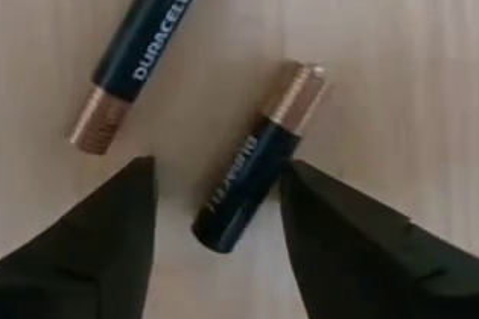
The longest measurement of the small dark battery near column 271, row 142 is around 4.3 centimetres.
